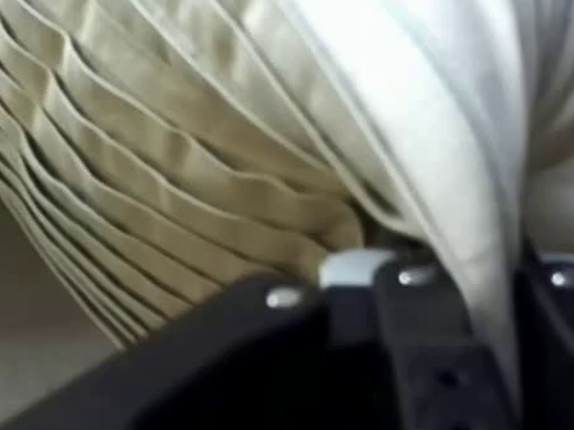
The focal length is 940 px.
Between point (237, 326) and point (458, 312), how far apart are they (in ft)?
0.09

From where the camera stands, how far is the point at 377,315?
12.2 centimetres

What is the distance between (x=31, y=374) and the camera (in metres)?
0.57

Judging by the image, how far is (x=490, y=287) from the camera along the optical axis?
132mm

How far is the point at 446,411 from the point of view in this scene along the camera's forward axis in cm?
9.4

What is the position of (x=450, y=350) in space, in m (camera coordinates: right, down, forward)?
(0.018, 0.015, 0.105)

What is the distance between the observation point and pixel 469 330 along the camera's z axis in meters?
0.12

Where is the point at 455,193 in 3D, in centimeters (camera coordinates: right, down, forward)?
(2.4, -0.3, 13.4)

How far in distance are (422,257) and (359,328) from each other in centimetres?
1.7

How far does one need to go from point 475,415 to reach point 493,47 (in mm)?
70

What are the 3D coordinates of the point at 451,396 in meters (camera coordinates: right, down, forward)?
(0.016, 0.018, 0.097)

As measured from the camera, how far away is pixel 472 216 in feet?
0.44

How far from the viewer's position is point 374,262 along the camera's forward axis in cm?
14.3

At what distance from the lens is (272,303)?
12.0cm

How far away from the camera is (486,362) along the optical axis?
10.3 centimetres
